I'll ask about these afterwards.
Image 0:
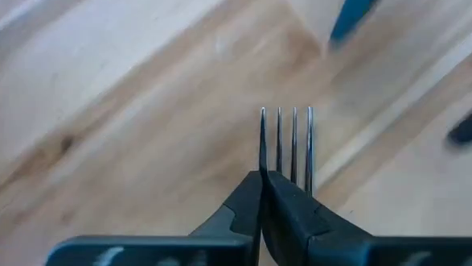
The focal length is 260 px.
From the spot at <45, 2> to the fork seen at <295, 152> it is 112 mm.
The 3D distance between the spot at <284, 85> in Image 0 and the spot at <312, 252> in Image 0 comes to 70 mm.
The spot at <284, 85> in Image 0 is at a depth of 108 mm.
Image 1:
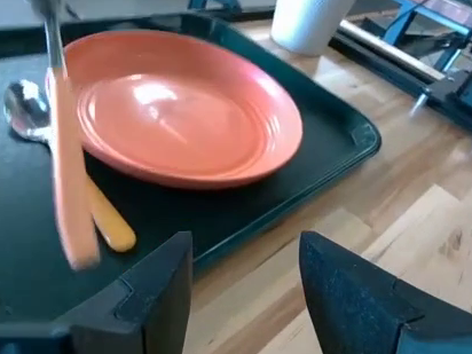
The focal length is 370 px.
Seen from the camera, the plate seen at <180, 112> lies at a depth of 394 mm.
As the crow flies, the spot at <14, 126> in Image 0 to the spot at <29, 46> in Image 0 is 30 mm.
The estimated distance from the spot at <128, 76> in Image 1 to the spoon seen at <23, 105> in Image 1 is 126 mm.
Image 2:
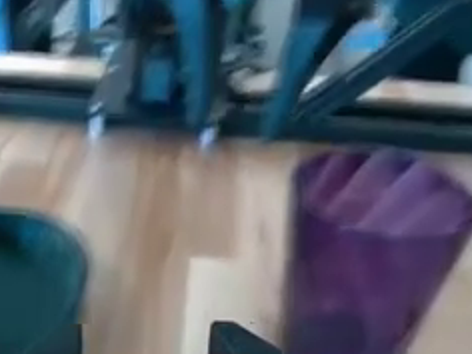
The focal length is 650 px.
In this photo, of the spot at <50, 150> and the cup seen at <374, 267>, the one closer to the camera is the cup seen at <374, 267>.
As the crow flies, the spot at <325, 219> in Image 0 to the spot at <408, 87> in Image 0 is 84 mm.
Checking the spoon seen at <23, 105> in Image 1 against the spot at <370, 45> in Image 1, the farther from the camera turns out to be the spot at <370, 45> in Image 1.
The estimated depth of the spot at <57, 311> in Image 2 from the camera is 387 mm.
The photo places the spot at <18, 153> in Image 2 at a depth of 570 mm.
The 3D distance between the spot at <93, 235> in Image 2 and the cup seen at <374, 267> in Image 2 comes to 229 mm.
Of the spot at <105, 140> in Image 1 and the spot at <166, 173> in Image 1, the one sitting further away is the spot at <105, 140> in Image 1.
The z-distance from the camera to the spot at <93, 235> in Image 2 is 470 mm.
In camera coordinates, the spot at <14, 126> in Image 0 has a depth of 99 mm.
